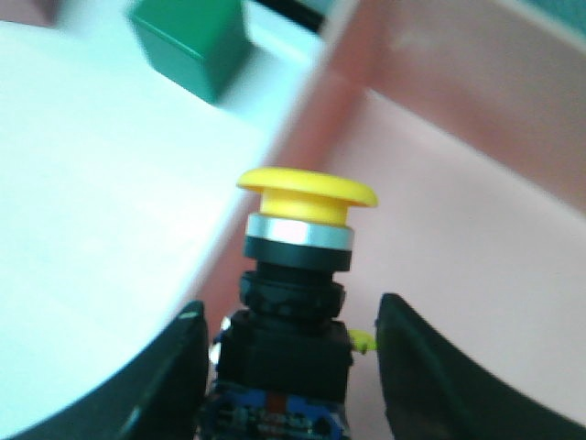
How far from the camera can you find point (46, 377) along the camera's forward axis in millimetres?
243

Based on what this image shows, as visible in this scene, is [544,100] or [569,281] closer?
[544,100]

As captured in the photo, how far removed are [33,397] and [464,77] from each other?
0.29 metres

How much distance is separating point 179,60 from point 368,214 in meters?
0.14

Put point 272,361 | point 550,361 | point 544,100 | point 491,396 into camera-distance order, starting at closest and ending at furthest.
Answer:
point 491,396, point 272,361, point 544,100, point 550,361

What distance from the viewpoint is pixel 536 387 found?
26.5 cm

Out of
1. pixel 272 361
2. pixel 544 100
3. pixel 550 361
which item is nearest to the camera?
pixel 272 361

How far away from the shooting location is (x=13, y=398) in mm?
239

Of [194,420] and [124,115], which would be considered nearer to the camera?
[194,420]

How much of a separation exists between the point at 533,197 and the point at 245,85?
19.9 centimetres

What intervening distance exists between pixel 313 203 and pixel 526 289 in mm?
230

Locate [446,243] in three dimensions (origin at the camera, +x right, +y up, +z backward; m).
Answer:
(0.097, -0.021, -0.280)

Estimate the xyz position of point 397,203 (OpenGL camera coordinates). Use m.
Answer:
(0.068, 0.003, -0.283)

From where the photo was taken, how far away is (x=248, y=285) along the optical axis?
4.01 inches

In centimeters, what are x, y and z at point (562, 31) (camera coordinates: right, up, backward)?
(12.1, 7.9, -20.2)

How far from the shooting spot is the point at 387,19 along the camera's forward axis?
0.24 meters

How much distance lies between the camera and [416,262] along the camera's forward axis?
276 millimetres

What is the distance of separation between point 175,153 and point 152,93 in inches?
1.69

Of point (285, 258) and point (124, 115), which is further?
point (124, 115)

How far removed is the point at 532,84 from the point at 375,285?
13.6cm

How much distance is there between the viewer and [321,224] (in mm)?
100

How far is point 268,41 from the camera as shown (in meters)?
0.30

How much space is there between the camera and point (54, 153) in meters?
0.27
